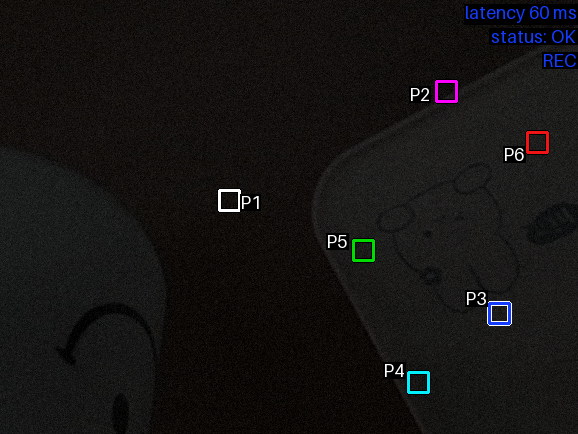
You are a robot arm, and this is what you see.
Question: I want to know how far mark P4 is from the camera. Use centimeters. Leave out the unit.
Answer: 37.7

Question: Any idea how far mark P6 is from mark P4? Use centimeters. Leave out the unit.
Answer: 13.0

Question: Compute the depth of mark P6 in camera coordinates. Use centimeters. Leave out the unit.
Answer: 37.6

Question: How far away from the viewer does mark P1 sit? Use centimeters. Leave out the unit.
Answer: 37.5

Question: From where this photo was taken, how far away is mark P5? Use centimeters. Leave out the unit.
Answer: 37.5

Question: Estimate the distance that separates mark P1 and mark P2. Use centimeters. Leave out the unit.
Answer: 11.9

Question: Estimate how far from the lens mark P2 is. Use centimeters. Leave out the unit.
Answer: 37.6

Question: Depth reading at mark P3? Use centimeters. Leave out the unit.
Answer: 37.8

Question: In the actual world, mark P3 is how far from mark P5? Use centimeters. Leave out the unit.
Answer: 7.3

